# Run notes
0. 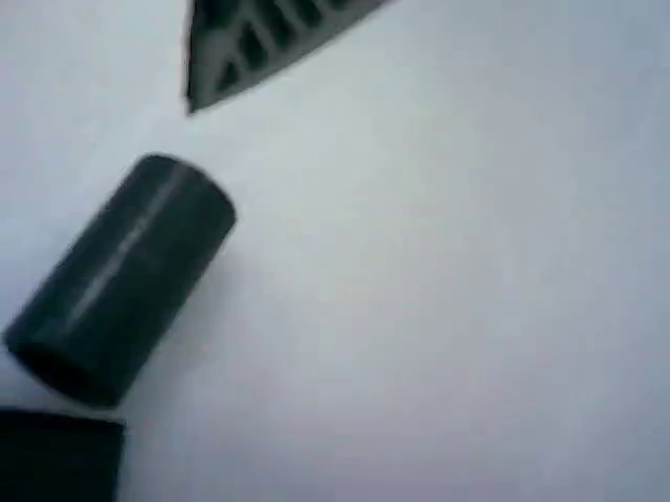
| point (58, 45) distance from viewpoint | 0.164 metres |
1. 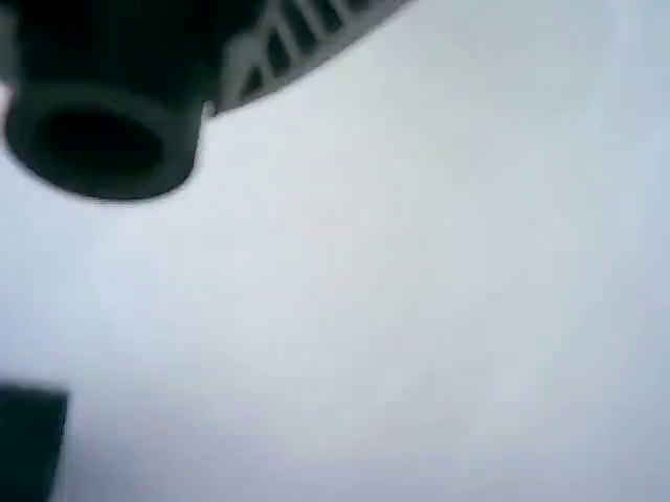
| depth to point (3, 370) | 0.222 metres |
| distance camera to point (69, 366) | 0.222 metres |
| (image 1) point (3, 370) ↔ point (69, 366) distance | 0.032 metres |
